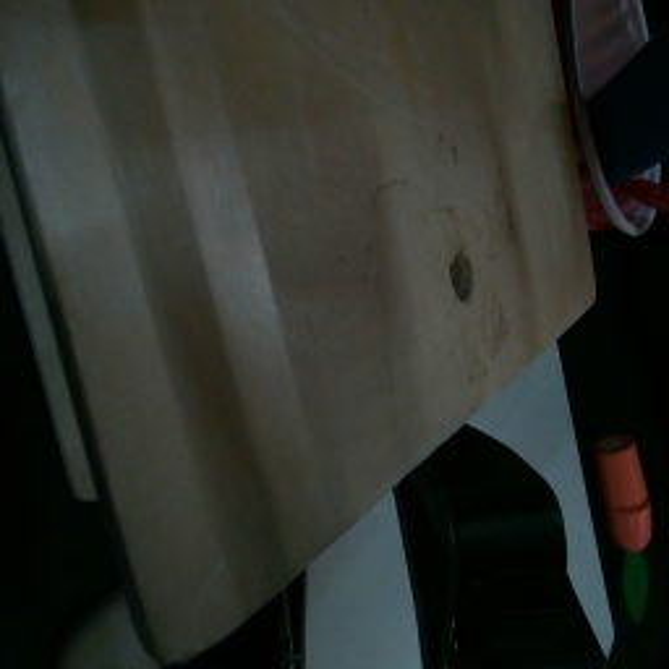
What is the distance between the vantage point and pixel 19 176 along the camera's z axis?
0.045 m

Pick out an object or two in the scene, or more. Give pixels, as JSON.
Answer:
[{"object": "wooden box", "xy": [288, 288]}]
